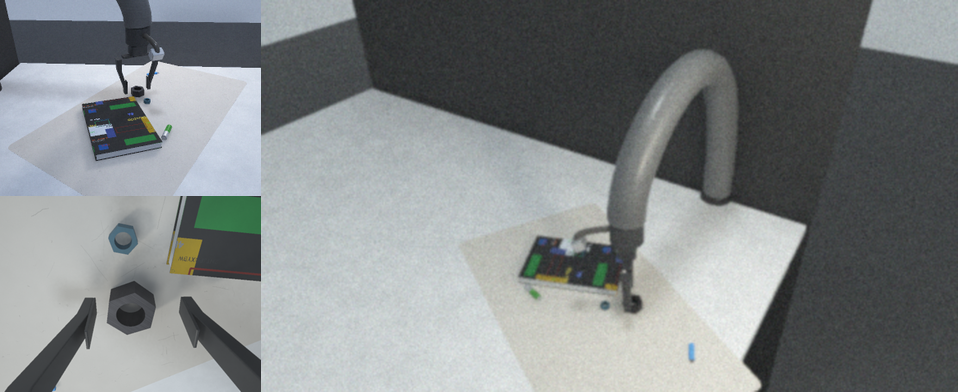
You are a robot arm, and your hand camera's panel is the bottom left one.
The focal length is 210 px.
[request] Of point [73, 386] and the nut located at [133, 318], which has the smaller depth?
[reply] nut located at [133, 318]
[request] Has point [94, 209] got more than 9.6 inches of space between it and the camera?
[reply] No.
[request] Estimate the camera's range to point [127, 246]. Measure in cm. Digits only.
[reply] 15.8
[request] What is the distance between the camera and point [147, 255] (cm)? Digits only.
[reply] 16.9
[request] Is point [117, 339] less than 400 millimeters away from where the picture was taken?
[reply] Yes.
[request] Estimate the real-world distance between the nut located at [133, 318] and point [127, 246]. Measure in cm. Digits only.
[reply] 6.7
